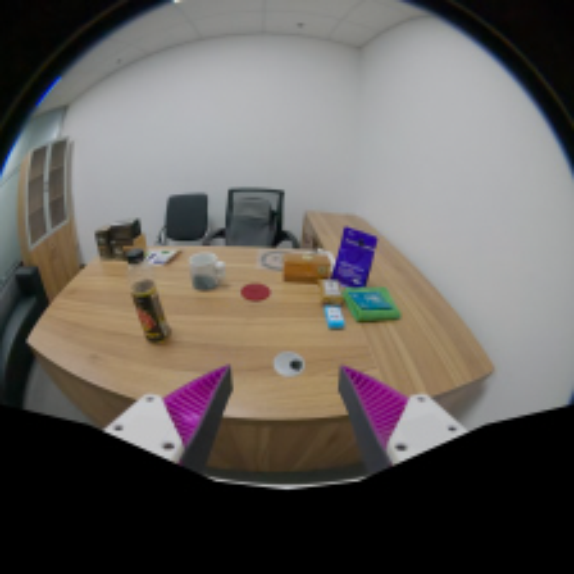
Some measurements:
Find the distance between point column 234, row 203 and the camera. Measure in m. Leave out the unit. 1.48
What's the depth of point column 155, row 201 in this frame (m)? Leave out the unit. 1.78
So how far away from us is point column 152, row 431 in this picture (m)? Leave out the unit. 0.06
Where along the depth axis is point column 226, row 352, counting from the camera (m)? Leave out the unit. 0.48
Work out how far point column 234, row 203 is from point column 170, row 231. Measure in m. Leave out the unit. 0.65
